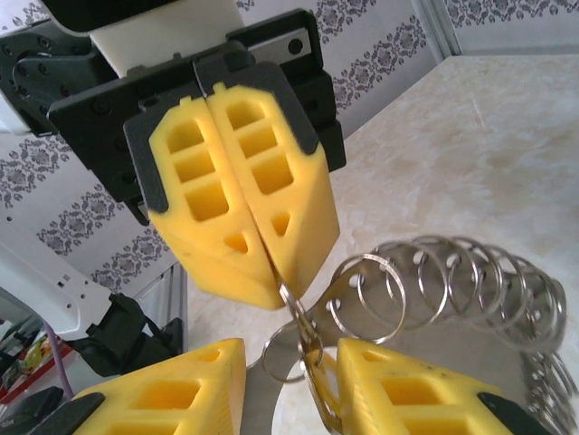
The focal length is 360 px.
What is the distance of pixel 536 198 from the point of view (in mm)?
363

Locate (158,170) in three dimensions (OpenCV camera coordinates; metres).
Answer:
(-0.037, -0.014, 0.101)

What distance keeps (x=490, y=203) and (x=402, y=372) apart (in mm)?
386

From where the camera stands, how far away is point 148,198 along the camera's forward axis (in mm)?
98

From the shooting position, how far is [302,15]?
13.7 centimetres

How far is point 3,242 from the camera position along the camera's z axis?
14.45 inches

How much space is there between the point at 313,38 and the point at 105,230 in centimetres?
72.1

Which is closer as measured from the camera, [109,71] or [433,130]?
[109,71]

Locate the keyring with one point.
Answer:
(452,276)

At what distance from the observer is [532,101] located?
47.8cm

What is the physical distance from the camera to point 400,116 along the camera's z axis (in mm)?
672

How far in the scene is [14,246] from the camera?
37.6 centimetres

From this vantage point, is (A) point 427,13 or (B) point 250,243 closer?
(B) point 250,243

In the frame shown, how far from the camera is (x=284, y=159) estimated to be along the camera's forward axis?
10.0 cm

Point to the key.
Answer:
[317, 381]

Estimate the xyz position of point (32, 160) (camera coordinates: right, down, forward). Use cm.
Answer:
(-47.7, -11.2, 65.2)

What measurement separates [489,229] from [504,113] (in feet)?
0.72

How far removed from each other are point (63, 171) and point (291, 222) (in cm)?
73.2

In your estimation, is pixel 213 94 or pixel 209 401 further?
pixel 213 94
